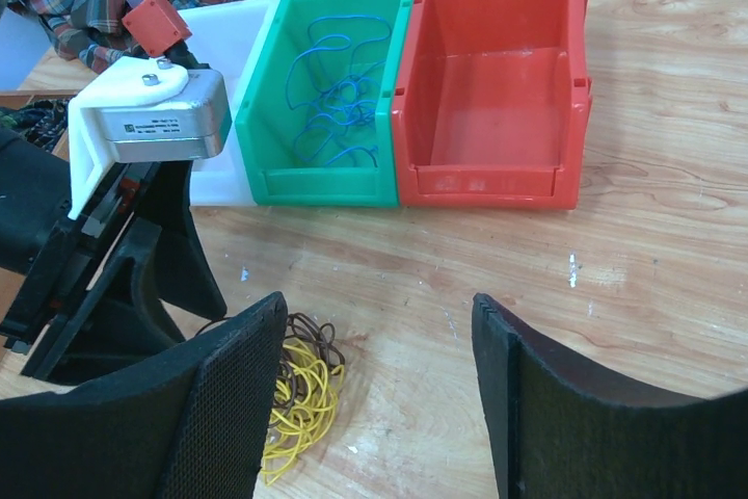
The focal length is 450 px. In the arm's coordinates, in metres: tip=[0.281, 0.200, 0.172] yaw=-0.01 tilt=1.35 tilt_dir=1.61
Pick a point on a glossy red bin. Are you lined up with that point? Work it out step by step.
Glossy red bin: pixel (491, 101)
Spot straight below the gripper: (453, 389)
Offset right in the picture ≈ 0.048 m
Offset up in the picture ≈ 0.228 m
Picture right, in the arm's axes = (cos(yaw), sin(yaw)) = (cos(-0.01), sin(-0.01)) = (1.000, -0.010)
Picture up, in the arm's axes = (-sin(yaw), cos(yaw)) = (0.010, 1.000)
Move = offset right * picture right + offset up * picture up = 0.048 * (1.000, -0.010) + 0.228 * (0.010, 1.000) = (0.050, 0.228) m
Target = tip + move = (0.281, 0.200) + (0.050, 0.228) = (0.331, 0.428) m
Distance to move = sqrt(0.050^2 + 0.228^2) = 0.233 m
Lined up (within 0.02 m)? 0.233 >= 0.02, so no
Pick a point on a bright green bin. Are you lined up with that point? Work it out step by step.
Bright green bin: pixel (290, 181)
Spot straight below the gripper: (453, 389)
Offset right in the picture ≈ -0.110 m
Offset up in the picture ≈ 0.151 m
Picture right, in the arm's axes = (cos(yaw), sin(yaw)) = (cos(-0.01), sin(-0.01)) = (1.000, -0.010)
Picture up, in the arm's axes = (-sin(yaw), cos(yaw)) = (0.010, 1.000)
Move = offset right * picture right + offset up * picture up = -0.110 * (1.000, -0.010) + 0.151 * (0.010, 1.000) = (-0.108, 0.152) m
Target = tip + move = (0.281, 0.200) + (-0.108, 0.152) = (0.173, 0.352) m
Distance to move = sqrt((-0.108)^2 + 0.152^2) = 0.186 m
Lined up (within 0.02 m)? 0.186 >= 0.02, so no
